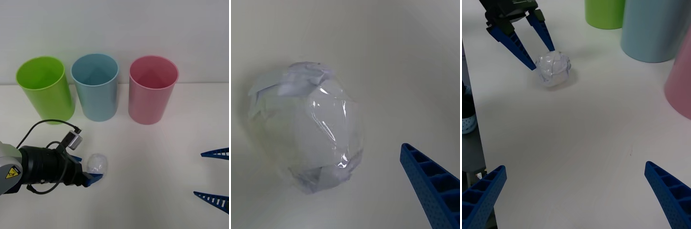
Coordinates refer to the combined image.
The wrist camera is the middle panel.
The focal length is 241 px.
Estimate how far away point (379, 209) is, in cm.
19.9
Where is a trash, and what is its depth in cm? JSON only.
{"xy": [309, 132], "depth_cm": 12.4}
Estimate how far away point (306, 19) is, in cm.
21.2
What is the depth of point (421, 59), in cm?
24.4
